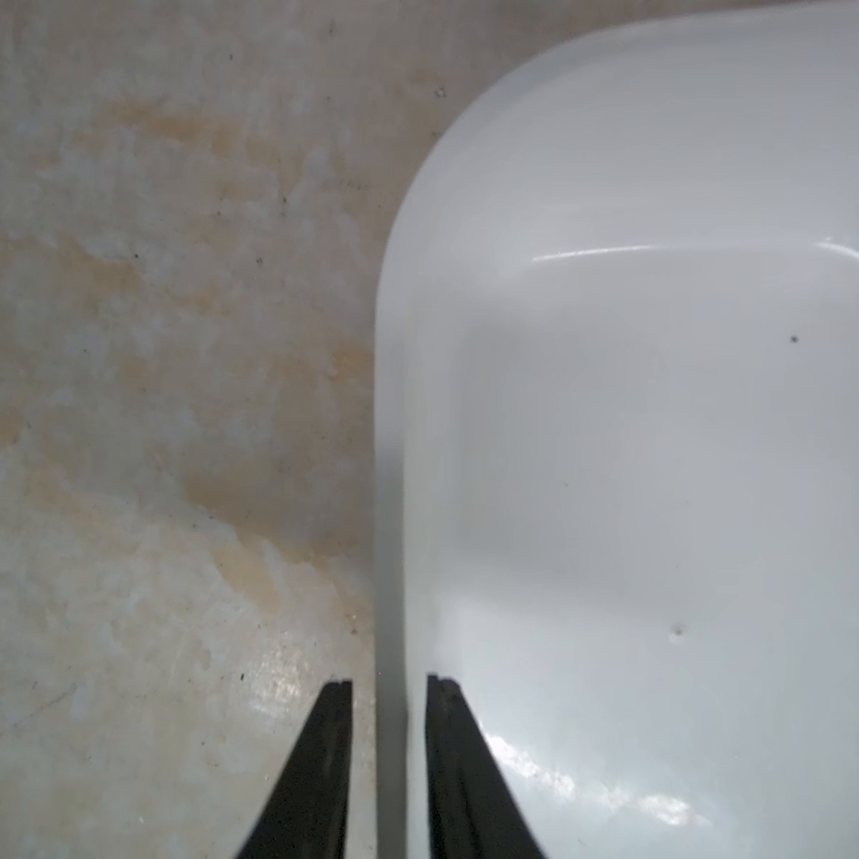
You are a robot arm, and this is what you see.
How far laterally do the gripper fingers have to travel to be aligned with the storage box @ (697, 447), in m? Use signs: + is left. -0.082
Determine the axial distance between the fingertips and the storage box @ (697, 447). Give it in m. 0.055
